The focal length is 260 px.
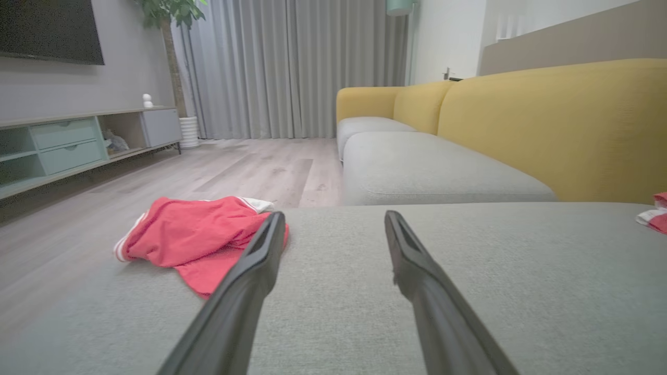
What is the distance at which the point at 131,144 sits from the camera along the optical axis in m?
2.226

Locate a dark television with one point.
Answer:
(47, 28)

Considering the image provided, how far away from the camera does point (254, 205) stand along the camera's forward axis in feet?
1.432

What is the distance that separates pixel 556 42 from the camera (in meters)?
1.086

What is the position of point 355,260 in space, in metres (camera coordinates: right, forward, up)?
(0.026, 0.306, -0.074)

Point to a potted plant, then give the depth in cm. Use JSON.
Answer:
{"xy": [169, 15], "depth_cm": 259.3}

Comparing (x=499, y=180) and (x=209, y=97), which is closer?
(x=499, y=180)

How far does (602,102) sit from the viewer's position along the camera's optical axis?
61.1 centimetres

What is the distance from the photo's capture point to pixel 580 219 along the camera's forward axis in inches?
15.89

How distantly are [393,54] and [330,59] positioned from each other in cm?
86.3

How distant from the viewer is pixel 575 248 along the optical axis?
1.036 ft

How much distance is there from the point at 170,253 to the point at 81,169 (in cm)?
193.6

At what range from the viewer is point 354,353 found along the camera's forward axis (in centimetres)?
20.1

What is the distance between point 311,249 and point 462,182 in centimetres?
52.7

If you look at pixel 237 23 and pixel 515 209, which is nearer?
pixel 515 209

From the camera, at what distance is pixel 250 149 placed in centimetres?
292.1

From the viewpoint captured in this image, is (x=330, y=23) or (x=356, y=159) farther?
(x=330, y=23)

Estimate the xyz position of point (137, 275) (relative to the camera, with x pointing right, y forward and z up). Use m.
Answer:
(-0.240, 0.304, -0.094)

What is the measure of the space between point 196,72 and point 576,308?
4263mm
